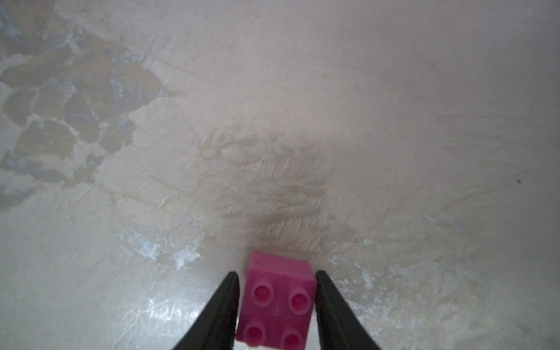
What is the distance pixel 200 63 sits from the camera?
0.108 meters

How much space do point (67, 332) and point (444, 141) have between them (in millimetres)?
226

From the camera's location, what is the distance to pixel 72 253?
0.340ft

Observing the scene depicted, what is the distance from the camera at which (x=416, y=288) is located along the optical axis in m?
0.109

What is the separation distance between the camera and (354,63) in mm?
111

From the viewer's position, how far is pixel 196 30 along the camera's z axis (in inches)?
4.29

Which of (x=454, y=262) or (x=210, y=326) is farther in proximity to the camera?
(x=454, y=262)

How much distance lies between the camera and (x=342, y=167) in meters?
0.110

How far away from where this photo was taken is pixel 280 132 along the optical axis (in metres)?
0.109

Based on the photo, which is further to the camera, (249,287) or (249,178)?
(249,178)

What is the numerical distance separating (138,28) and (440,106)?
0.572 feet

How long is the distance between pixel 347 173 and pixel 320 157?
1.7cm

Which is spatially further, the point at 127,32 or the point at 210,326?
the point at 127,32

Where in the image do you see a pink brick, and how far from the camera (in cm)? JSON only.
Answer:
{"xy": [277, 302], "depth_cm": 8.5}

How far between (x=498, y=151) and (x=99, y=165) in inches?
8.77

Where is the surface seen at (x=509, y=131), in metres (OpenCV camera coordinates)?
(0.135, -0.022, 0.114)

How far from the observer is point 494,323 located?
11.0cm

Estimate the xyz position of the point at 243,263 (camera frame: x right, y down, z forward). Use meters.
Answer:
(-0.018, 0.046, 0.107)
